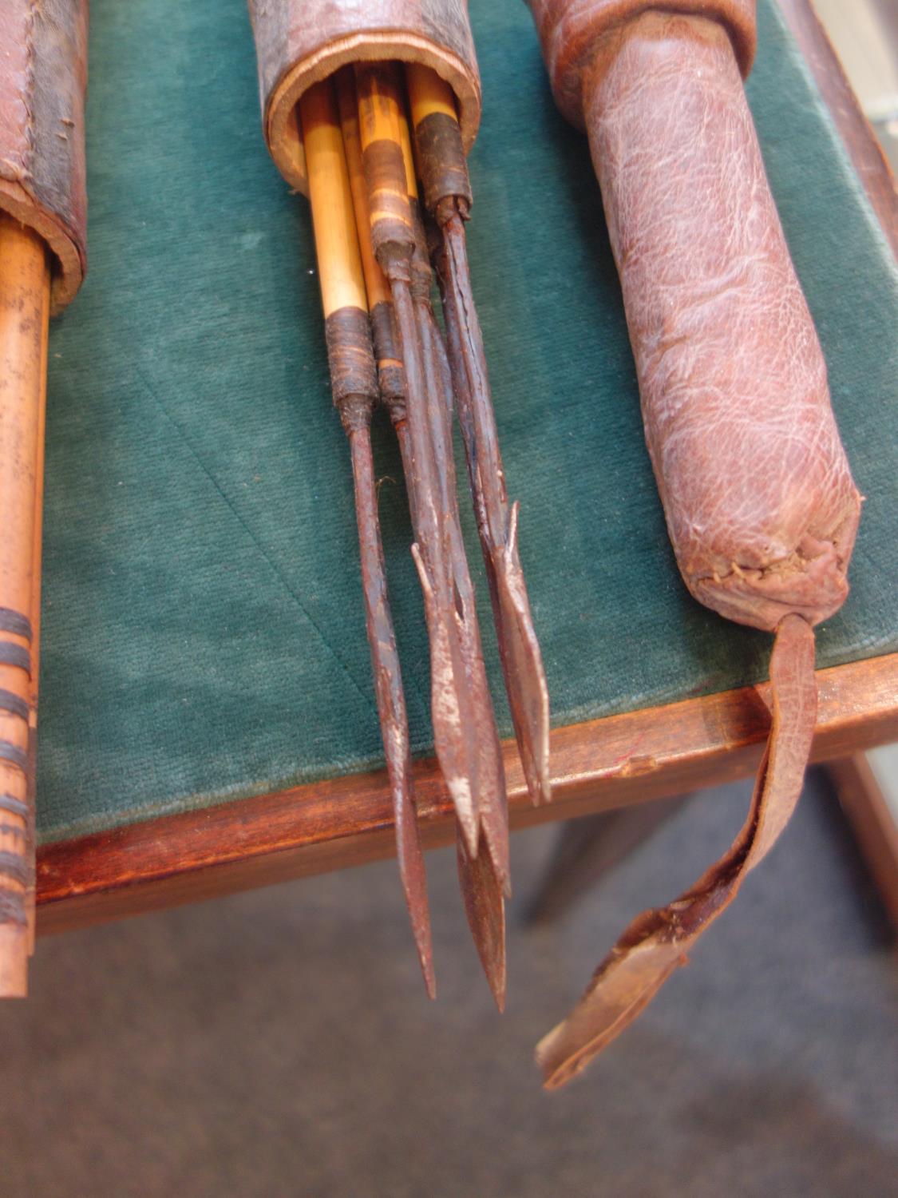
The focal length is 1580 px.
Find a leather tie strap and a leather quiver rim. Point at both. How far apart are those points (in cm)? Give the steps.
Leather tie strap: at (713, 889), depth: about 40.2 cm
Leather quiver rim: at (361, 53), depth: about 41.5 cm
Offset in the image plane: about 23.5 cm
Depth offset = 41.5 - 40.2 = 1.3 cm
Total distance = sqrt(offset in the image plane^2 + depth offset^2) = sqrt(23.5^2 + 1.3^2) = 23.5 cm
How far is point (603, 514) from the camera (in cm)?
45.0
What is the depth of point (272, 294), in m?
0.489
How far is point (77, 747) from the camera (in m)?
0.427
